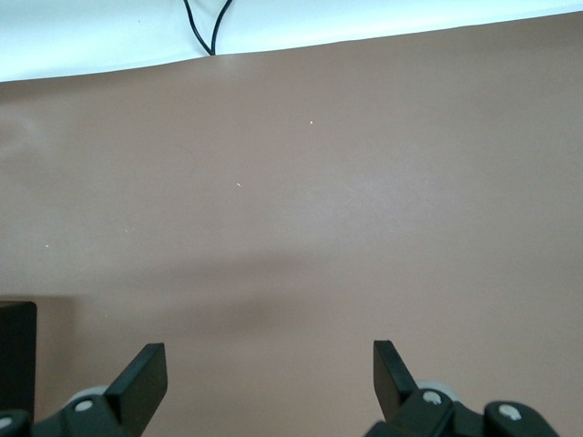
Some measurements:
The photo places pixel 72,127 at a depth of 58.9 centimetres.
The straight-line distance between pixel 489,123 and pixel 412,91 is 13.2 centimetres.
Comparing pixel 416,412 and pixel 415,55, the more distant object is pixel 415,55.
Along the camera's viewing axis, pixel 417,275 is 55.3 centimetres out.
